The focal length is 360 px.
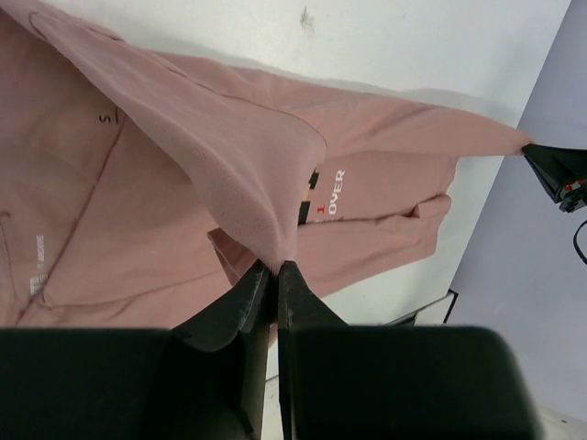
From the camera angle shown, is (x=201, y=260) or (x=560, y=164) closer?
(x=201, y=260)

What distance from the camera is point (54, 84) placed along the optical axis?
20.9 cm

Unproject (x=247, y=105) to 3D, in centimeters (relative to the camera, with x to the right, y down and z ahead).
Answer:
(-3.3, -9.2, 27.4)

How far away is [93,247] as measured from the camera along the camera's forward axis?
0.264 meters

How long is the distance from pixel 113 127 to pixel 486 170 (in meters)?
0.696

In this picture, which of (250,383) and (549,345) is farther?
(549,345)

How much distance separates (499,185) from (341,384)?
36.32 inches

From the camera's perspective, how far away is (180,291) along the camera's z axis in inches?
13.19

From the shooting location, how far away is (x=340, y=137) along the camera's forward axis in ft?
1.187

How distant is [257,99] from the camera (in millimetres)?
286

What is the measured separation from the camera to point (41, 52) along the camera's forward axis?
0.656 feet

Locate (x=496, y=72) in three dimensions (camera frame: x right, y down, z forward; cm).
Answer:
(33.1, -24.5, 56.7)

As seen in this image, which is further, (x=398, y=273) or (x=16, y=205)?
(x=398, y=273)

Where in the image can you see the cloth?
(258,183)

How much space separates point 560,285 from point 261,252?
844 millimetres

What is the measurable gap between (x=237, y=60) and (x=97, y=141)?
4.77 inches

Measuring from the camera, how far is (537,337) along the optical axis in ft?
2.582

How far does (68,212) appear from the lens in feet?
0.795
